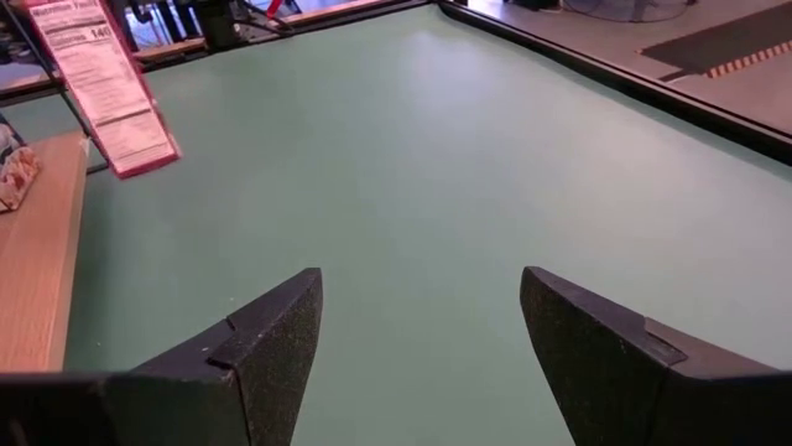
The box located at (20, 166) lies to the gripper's left.
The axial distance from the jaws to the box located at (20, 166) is 23.0 centimeters.
